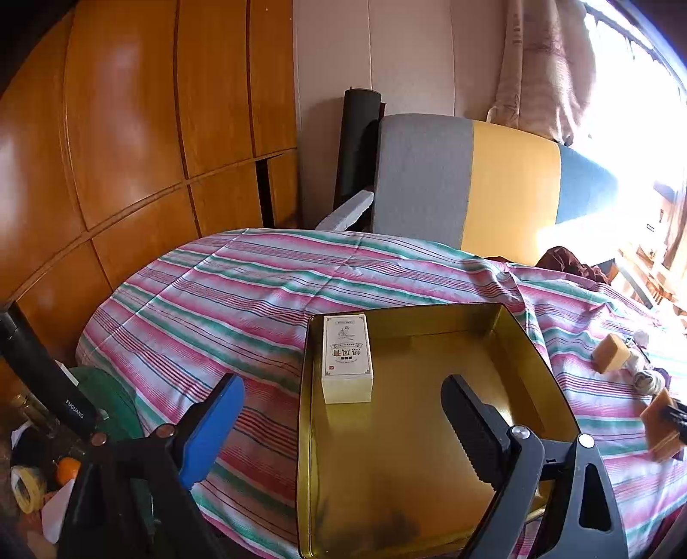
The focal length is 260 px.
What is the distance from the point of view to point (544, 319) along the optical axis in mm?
377

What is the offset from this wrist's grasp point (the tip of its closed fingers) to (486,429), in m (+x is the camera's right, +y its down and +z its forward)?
(0.048, 0.008, -0.060)

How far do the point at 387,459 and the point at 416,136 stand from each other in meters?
1.05

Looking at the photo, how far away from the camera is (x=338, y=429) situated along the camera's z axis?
25.5cm

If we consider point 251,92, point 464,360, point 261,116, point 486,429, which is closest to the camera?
point 486,429

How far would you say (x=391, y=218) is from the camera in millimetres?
1020

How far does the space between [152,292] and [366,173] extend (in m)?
0.94

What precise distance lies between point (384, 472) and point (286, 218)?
1257 mm

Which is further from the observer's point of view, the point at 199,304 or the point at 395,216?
the point at 395,216

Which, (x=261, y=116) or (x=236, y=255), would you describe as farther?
(x=261, y=116)

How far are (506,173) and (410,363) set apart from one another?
0.89m

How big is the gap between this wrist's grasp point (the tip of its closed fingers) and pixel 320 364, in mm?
181

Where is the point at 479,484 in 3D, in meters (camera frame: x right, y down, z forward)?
(0.137, 0.182, 0.189)

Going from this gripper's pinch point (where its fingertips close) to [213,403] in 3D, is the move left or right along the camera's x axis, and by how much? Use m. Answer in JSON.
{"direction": "left", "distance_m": 0.048}

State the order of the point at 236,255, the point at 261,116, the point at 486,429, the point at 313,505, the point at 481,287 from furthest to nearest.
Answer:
the point at 261,116 → the point at 236,255 → the point at 481,287 → the point at 313,505 → the point at 486,429

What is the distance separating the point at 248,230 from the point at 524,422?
29.03 inches

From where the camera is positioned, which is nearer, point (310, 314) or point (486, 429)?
point (486, 429)

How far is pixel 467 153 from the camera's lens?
801 millimetres

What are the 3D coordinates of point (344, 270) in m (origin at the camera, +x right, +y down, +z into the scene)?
(0.006, -0.059, 0.503)

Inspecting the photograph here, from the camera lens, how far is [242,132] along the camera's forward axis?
0.86 m

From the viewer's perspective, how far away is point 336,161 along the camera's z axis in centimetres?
125.4

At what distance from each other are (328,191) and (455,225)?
73.9 cm

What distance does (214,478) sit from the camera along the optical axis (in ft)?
0.66

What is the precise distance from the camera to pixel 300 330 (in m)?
0.38

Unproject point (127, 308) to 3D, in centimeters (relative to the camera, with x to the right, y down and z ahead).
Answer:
(-46.4, 1.6, 43.3)

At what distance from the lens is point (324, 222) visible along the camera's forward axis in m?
0.75

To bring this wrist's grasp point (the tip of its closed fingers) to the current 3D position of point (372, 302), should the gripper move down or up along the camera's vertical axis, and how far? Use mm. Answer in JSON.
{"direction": "up", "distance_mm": 33}
